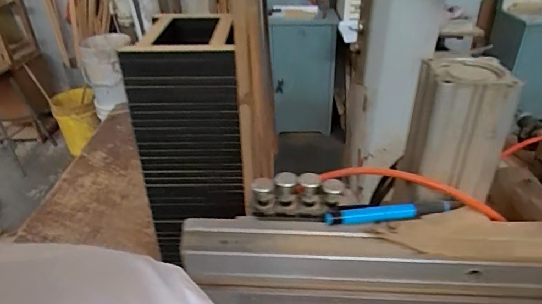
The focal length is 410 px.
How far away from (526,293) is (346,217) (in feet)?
0.564

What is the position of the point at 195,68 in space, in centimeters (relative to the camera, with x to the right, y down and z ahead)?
(-12.0, -13.3, 65.2)

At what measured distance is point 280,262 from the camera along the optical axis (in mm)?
354

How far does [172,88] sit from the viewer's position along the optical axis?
0.678m

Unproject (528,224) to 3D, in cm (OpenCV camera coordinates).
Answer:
(22.2, 6.3, 35.2)

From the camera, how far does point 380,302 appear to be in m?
0.372

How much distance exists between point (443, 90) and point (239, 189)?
515 millimetres

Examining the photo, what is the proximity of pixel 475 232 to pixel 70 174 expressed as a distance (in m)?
1.553

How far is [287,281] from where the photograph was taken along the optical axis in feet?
1.202

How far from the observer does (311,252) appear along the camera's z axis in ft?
1.145

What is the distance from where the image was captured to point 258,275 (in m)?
0.365

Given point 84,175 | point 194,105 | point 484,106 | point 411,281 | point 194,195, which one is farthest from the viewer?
point 84,175

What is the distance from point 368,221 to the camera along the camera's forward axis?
360 mm

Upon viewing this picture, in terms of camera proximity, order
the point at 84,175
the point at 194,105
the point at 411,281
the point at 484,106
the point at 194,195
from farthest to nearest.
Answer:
1. the point at 84,175
2. the point at 194,195
3. the point at 194,105
4. the point at 411,281
5. the point at 484,106

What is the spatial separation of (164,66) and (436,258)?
0.502m

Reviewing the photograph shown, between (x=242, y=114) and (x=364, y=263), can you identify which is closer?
(x=364, y=263)

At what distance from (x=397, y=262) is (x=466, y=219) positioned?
8.0cm

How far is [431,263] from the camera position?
13.39 inches

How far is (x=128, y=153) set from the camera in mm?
1702

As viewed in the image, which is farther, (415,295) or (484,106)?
(415,295)

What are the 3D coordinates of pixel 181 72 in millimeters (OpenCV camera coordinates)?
(-145, -129, 660)

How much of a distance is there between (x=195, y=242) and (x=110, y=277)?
14.8 cm
